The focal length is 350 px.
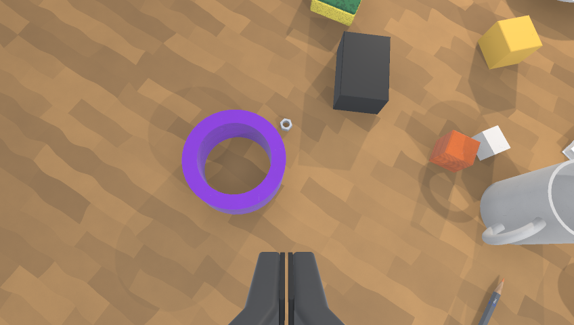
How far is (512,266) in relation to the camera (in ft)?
1.30

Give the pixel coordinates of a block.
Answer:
(455, 151)

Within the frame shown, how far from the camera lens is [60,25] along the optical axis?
1.429 feet

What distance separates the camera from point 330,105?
1.414ft

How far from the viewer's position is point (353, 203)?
15.86 inches

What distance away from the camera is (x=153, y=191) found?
1.288 ft

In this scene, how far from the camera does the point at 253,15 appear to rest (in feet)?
1.50

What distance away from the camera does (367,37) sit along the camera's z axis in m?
0.41

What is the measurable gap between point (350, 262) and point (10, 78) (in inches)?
17.76

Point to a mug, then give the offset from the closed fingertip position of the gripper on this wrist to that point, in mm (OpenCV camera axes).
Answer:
[531,206], offset (231, 5, 205)

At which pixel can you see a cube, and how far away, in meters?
(509,42), 0.419 meters

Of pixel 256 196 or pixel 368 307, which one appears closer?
pixel 256 196

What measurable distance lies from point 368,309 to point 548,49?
0.42 meters

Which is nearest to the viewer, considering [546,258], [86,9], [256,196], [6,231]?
[256,196]

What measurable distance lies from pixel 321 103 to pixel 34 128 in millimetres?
335

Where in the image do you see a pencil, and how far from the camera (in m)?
[491, 305], 0.377 m

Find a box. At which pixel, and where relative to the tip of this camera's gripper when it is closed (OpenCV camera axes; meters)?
(362, 73), offset (0.086, -0.138, 0.270)

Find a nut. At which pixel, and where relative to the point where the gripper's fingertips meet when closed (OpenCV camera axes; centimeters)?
(287, 121), offset (0.1, -8.6, 29.1)

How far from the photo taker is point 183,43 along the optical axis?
440mm

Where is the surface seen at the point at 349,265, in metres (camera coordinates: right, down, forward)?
(0.069, 0.113, 0.386)

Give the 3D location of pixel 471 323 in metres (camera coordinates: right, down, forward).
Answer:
(0.199, 0.174, 0.379)

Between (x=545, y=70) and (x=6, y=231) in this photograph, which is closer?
(x=6, y=231)

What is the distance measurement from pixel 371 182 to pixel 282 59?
0.619ft
